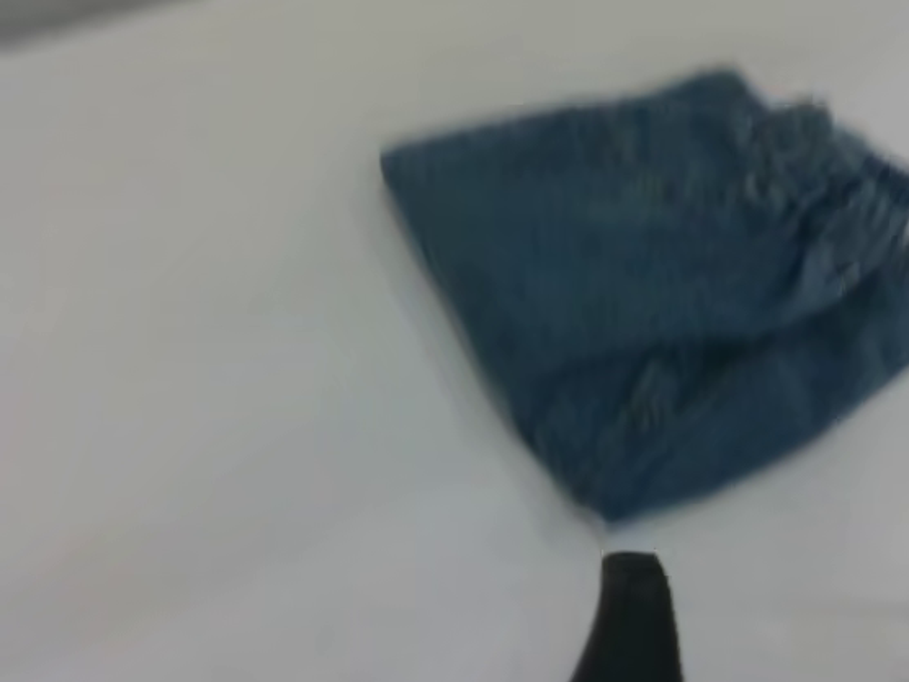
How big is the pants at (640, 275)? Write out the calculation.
Actual span: about 24.6 cm
Opposite edges: (477, 358), (882, 155)
Span in pixels = sqrt((882 - 477)^2 + (358 - 155)^2) = 453 px
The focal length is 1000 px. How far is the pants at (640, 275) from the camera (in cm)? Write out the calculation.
Depth = focal length * actual span / span in pixels = 1000 * 24.6 / 453 = 54.3 cm
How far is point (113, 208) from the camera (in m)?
0.565
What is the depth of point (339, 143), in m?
0.600
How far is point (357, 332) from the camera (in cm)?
54.6
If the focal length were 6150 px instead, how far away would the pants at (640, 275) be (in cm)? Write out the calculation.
Depth = focal length * actual span / span in pixels = 6150 * 24.6 / 453 = 334.0 cm
